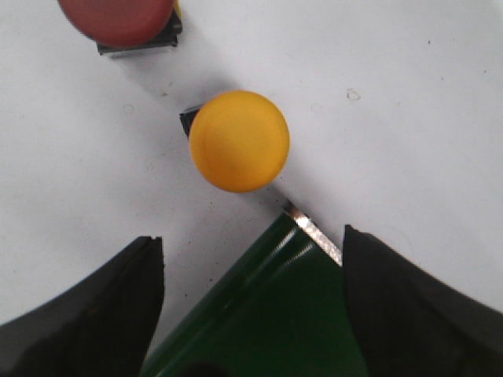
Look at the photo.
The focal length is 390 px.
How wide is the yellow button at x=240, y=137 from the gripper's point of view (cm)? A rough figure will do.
4cm
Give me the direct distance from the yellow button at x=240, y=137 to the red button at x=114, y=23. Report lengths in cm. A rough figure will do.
6cm
